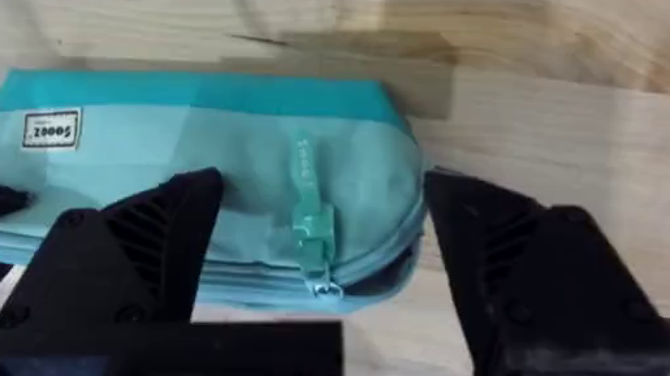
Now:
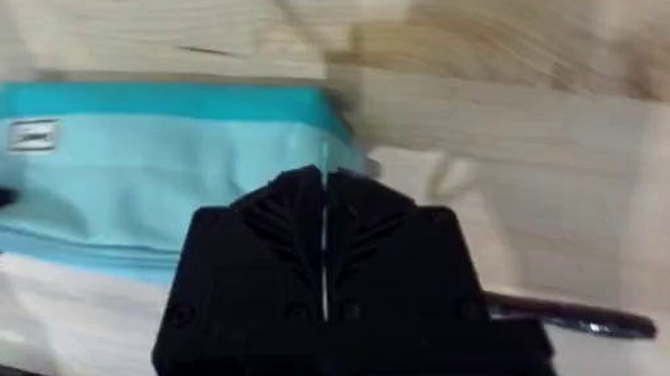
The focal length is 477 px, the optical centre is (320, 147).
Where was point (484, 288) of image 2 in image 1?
hidden
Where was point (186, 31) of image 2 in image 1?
[240, 18]
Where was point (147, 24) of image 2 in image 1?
[194, 7]
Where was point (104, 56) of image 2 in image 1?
[139, 43]
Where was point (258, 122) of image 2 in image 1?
[326, 123]
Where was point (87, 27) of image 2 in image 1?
[122, 10]
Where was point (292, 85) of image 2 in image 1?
[356, 80]
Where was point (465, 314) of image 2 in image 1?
on the gripper
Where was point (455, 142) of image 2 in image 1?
[531, 145]
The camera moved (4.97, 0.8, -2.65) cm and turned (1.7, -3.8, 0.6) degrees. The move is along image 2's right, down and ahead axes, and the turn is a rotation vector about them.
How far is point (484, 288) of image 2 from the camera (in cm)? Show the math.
In image 1: hidden, so can't triangulate
Depth ≈ 31.3 cm
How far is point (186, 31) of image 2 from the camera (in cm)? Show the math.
In image 1: (240, 18)
Lens distortion: small
With the camera's turn undone = (240, 18) rotated by (-1.7, 3.8, -0.6) degrees = (271, 35)
Disparity in x = 271 - 186 = 85 px
Pixels from centre = 271 - 320 = -49 px
Depth = (focal length · move right - pixels from centre · move ahead) / disparity = (477 · 4.97 - (-49) · (-2.65)) / 85 = (2370.69 - 129.85) / 85 = 2240.84 / 85 = 26.4 cm
